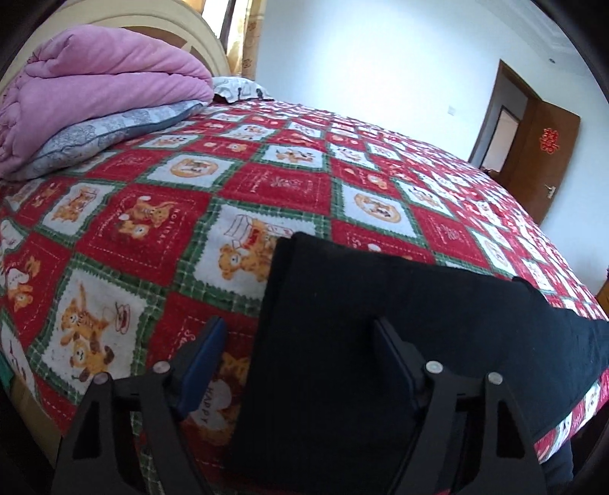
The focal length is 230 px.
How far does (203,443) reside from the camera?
0.07 m

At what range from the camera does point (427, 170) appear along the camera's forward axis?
0.46 meters

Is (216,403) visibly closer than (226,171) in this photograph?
Yes

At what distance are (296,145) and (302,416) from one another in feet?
1.04

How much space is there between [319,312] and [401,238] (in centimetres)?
11.2

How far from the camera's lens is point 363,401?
79 mm

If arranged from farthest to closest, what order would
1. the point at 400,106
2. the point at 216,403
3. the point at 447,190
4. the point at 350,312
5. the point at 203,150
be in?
the point at 400,106 → the point at 447,190 → the point at 203,150 → the point at 350,312 → the point at 216,403

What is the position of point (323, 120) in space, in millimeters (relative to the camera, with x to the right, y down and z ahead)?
(81, -447, 651)

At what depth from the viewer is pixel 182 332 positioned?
96 millimetres

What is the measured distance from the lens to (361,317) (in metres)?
0.10

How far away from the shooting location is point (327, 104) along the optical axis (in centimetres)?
167.8

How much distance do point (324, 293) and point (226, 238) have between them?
0.07 m

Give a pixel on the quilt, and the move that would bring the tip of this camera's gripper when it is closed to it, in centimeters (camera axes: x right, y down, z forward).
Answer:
(267, 183), offset (-2.7, -10.1, 6.5)

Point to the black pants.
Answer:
[342, 317]

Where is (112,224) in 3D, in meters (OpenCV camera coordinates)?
(-0.130, -0.025, 0.124)

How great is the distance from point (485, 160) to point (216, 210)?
172.19 inches

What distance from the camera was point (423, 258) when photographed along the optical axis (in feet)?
0.53

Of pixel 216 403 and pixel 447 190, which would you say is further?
pixel 447 190

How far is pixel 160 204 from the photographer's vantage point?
0.484ft

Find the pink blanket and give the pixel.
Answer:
[95, 95]
